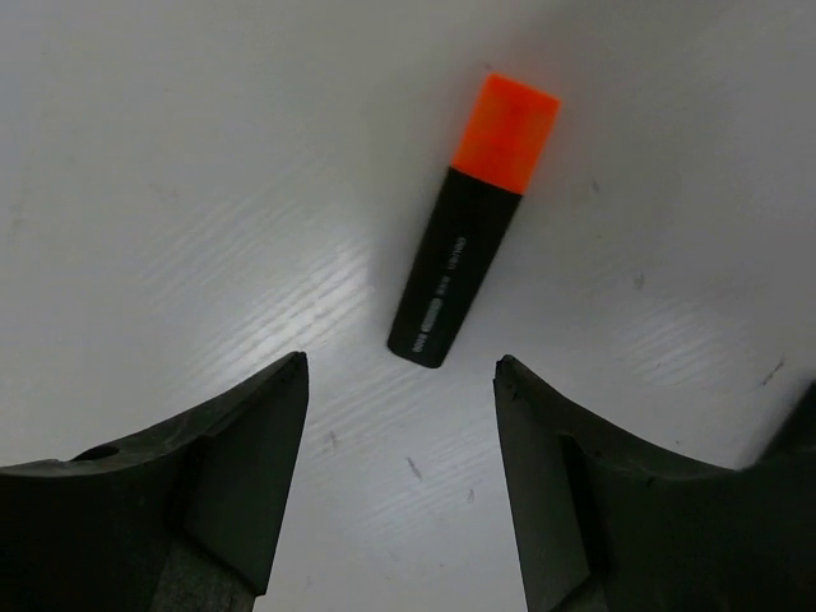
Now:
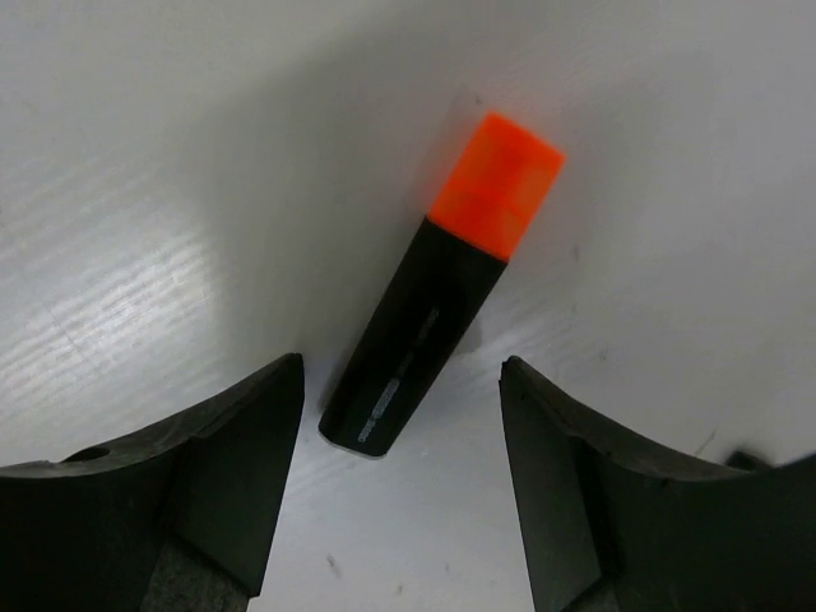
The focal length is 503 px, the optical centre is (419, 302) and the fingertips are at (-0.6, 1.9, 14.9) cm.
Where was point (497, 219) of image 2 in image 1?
[507, 161]
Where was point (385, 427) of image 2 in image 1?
[437, 339]
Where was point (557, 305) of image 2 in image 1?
[583, 233]
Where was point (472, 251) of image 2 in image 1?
[490, 189]
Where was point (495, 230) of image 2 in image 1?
[507, 170]
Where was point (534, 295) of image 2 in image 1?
[559, 224]
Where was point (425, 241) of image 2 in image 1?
[451, 184]
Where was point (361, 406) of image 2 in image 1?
[413, 321]
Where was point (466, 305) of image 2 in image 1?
[491, 234]
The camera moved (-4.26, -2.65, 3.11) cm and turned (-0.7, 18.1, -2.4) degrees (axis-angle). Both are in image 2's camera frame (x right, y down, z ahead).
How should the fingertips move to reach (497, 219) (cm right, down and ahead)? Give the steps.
In image 1: (507, 161)
Lens distortion: small
With the camera's turn undone = (507, 161) rotated by (0.7, -18.1, 2.4) degrees = (353, 156)
Parallax in x = 353 - 497 = -144 px
Pixels from centre = 353 - 419 = -66 px
Depth = (focal length × move right - pixels from centre × move ahead) / parallax = (503 × (-4.26) - (-66) × 3.11) / (-144) = (-2142.78 - (-205.26)) / (-144) = -1937.52 / (-144) = 13.5 cm
Right of the camera = (x - centre x) × depth / focal length = (497 - 419) × 13.5 / 503 = 2.1 cm
Down from the camera = (y - centre y) × depth / focal length = (219 - 302) × 13.5 / 503 = -2.2 cm
From the fingertips = (right, down, depth) - fingertips = (2.1, -2.2, 13.5) - (-0.6, 1.9, 14.9) = (2.7, -4.1, -1.4) cm
Is that point where the fingertips would close? no
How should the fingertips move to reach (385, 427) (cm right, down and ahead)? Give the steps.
In image 1: (437, 339)
Lens distortion: small
With the camera's turn undone = (437, 339) rotated by (0.7, -18.1, 2.4) degrees = (273, 331)
Parallax in x = 273 - 385 = -112 px
Pixels from centre = 273 - 419 = -146 px
Depth = (focal length × move right - pixels from centre × move ahead) / parallax = (503 × (-4.26) - (-146) × 3.11) / (-112) = (-2142.78 - (-454.06)) / (-112) = -1688.72 / (-112) = 15.1 cm
Right of the camera = (x - centre x) × depth / focal length = (385 - 419) × 15.1 / 503 = -1.0 cm
Down from the camera = (y - centre y) × depth / focal length = (427 - 302) × 15.1 / 503 = 3.8 cm
From the fingertips = (right, down, depth) - fingertips = (-1.0, 3.8, 15.1) - (-0.6, 1.9, 14.9) = (-0.4, 1.9, 0.2) cm
Is that point where the fingertips would close? maybe
